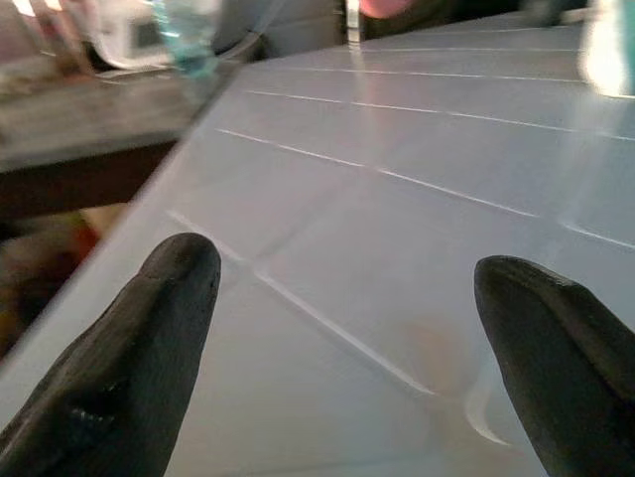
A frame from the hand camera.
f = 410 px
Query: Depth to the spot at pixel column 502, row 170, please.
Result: 0.218 metres.
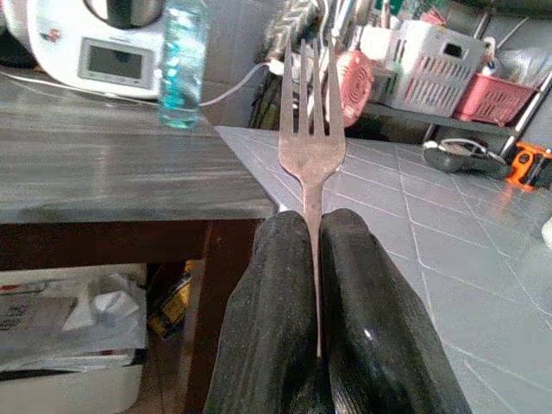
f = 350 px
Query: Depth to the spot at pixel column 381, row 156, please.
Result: 0.738 metres.
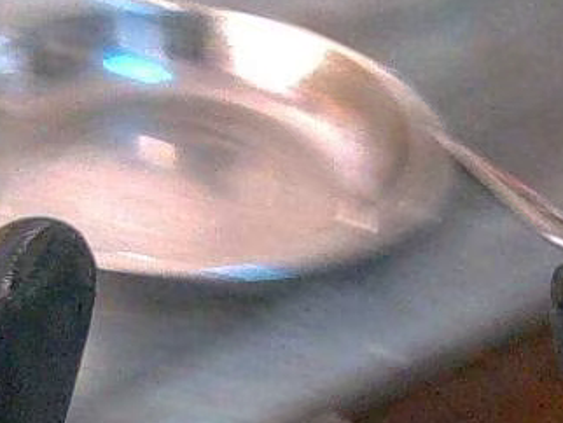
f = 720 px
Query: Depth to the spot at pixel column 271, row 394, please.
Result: 0.168 metres.
